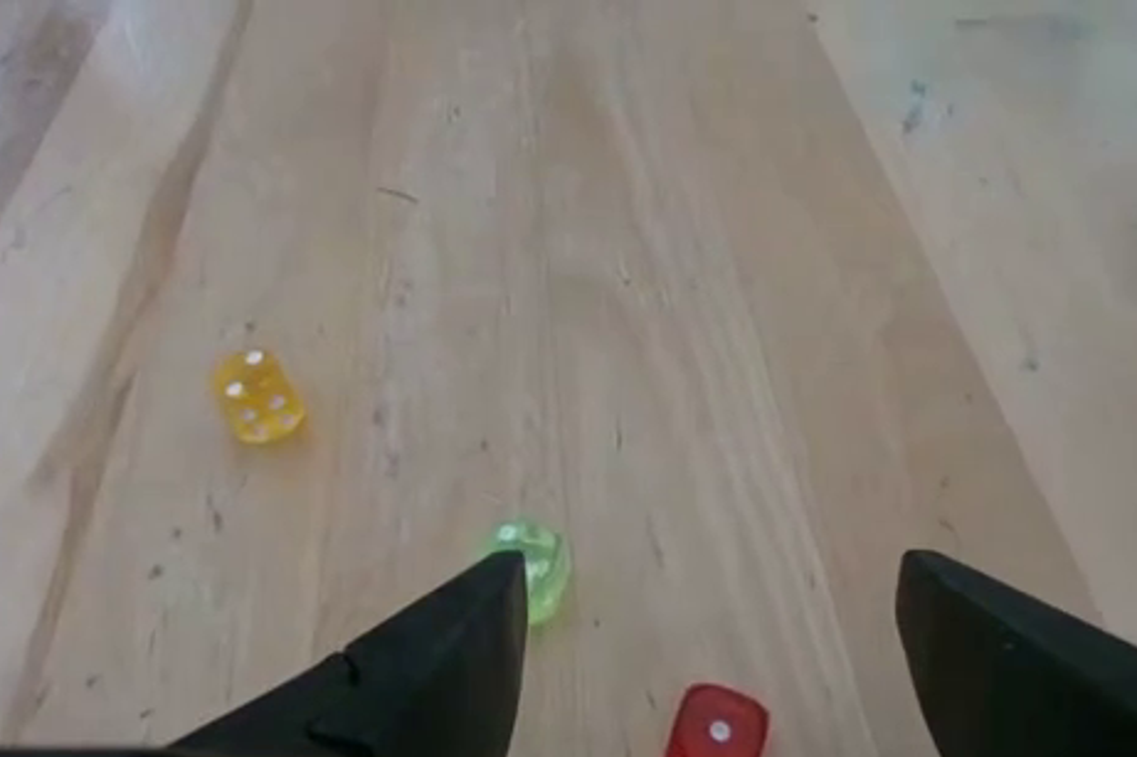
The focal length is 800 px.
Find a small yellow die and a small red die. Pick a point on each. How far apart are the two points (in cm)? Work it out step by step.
Small yellow die: pixel (257, 393), depth ≈ 15.6 cm
Small red die: pixel (718, 743), depth ≈ 11.9 cm
Offset across the image ≈ 10.2 cm
Depth offset = 15.6 - 11.9 = 3.7 cm
Total distance = √(offset across the image² + depth offset²) = √(10.2² + 3.7²) = 10.9 cm
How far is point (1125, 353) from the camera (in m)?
0.18
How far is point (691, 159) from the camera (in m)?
0.22
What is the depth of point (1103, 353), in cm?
17.9
